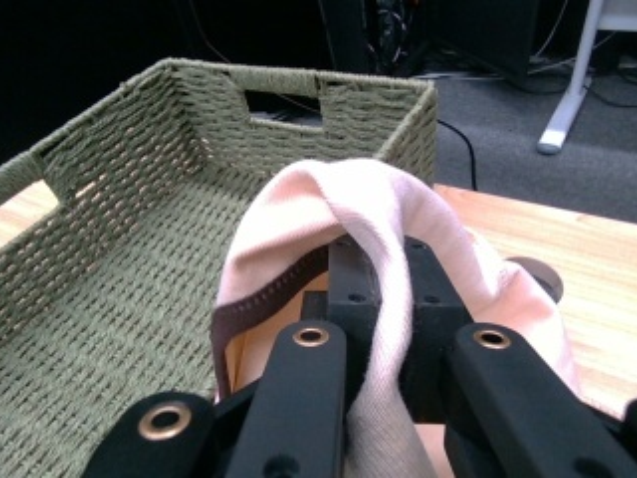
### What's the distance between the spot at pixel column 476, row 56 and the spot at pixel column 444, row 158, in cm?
53 centimeters.

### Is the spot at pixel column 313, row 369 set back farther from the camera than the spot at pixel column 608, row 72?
No.

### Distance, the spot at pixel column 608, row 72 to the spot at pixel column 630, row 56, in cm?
11 centimeters.

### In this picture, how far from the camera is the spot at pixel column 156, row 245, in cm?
39 centimeters.

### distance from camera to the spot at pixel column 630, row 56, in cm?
157 centimeters.

